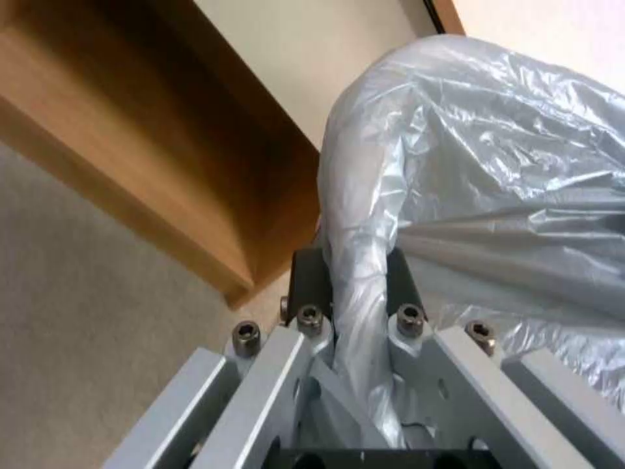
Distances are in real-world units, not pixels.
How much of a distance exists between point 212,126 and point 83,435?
15.07 inches

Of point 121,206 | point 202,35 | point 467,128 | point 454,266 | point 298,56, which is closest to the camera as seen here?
point 467,128

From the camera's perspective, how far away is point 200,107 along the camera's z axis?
0.551m

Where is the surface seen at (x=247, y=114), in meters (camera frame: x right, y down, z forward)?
(-0.137, -0.187, 0.660)

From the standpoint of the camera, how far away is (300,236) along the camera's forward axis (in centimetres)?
47.6

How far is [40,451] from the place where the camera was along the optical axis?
0.305 meters

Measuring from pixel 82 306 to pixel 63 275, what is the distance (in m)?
0.034

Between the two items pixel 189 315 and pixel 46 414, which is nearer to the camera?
pixel 46 414

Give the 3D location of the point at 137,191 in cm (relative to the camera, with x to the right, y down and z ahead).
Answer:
(-22.3, -4.1, 40.1)

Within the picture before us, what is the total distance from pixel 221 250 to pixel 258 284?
0.069m

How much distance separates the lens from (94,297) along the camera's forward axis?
38.5cm

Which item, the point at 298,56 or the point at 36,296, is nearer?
the point at 298,56

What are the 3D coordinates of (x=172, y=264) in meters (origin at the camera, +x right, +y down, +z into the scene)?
(-0.211, 0.034, 0.477)

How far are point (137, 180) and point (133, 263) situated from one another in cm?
8.8

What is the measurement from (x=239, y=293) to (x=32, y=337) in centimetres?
25.7

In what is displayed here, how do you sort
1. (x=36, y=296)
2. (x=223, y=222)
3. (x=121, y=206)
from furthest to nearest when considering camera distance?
(x=223, y=222) > (x=121, y=206) > (x=36, y=296)

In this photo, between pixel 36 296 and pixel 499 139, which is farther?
pixel 36 296

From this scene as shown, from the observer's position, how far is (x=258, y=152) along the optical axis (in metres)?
0.647

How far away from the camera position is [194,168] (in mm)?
494

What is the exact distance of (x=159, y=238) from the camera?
0.450 meters

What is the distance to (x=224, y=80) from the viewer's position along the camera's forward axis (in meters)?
0.627

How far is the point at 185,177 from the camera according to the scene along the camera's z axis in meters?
0.473

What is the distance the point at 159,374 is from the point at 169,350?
0.090 feet
